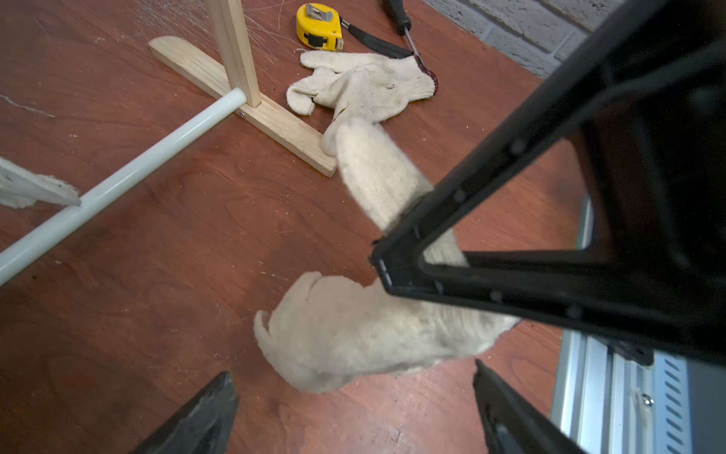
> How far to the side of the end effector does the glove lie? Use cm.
right: 1.1 cm
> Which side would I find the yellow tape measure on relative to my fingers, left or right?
left
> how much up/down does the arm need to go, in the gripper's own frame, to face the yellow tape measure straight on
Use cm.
up: 16.7 cm
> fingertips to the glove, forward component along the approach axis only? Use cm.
27.1 cm
